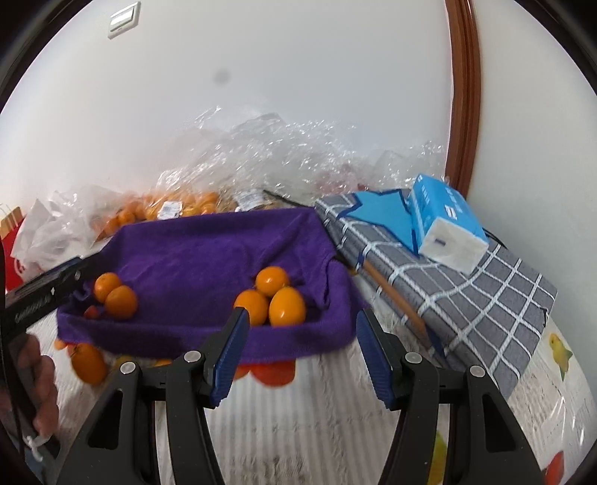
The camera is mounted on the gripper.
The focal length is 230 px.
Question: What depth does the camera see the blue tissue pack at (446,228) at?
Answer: Roughly 22.1 cm from the viewpoint.

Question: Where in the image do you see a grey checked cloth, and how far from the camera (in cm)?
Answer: (485,295), 20.9 cm

